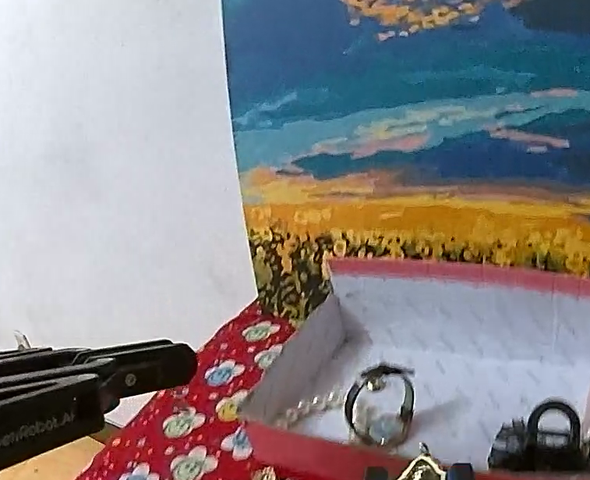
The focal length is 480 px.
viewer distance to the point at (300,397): 386 millimetres.
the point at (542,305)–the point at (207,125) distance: 432 millimetres.
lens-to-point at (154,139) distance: 639 millimetres.
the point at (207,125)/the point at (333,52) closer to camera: The point at (333,52).
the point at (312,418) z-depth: 360 millimetres.
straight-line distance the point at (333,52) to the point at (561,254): 266 millimetres.
